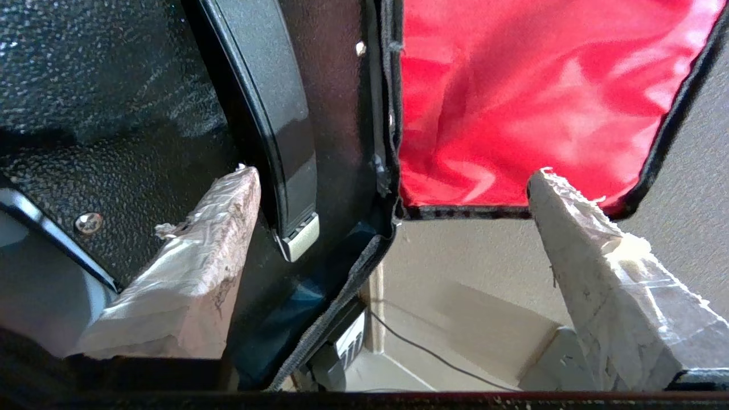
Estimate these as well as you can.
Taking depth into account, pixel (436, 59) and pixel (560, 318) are 30.9 centimeters apart.
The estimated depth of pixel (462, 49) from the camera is 22.4 centimeters.
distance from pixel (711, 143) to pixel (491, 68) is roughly 14.3 centimeters
